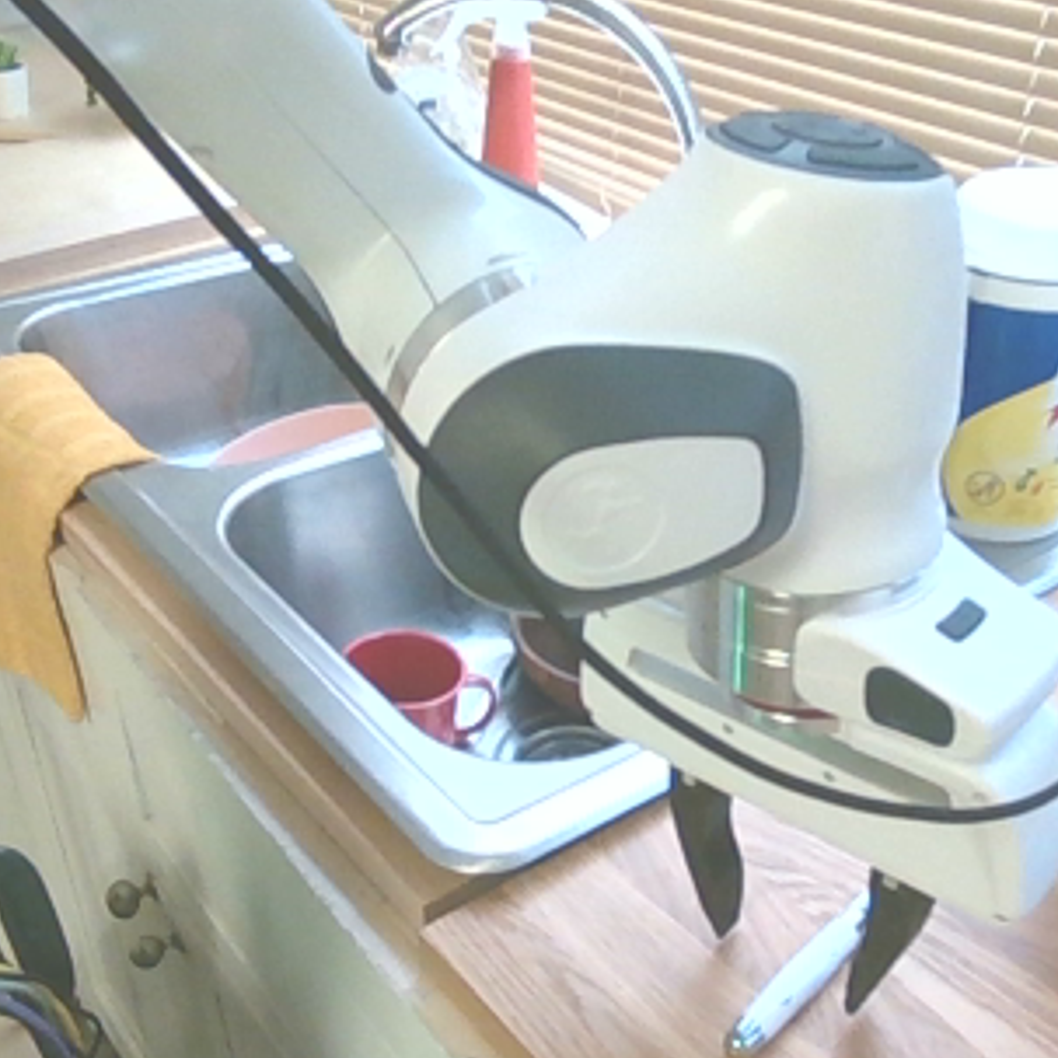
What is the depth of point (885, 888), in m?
0.51
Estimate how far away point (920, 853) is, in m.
0.48
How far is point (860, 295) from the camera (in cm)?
37.5
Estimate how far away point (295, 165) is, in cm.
42.0
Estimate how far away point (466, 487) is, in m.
0.37
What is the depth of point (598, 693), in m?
0.56
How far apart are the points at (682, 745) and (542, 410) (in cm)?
21.5
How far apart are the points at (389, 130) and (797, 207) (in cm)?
13.8
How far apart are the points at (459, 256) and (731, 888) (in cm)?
30.8
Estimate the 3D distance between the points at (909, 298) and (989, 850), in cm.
18.3
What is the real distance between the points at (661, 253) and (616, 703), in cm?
22.8
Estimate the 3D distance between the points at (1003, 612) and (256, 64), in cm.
28.3
